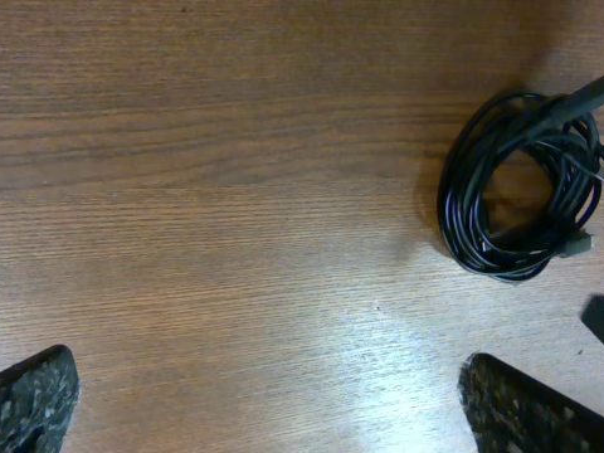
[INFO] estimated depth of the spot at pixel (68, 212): 0.18m
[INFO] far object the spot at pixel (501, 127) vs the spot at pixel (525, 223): the spot at pixel (525, 223)
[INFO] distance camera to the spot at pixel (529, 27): 0.22m
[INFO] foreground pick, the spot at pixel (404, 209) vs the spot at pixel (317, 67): the spot at pixel (317, 67)
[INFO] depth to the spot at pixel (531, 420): 0.08m
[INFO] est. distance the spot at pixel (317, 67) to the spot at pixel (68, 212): 0.13m
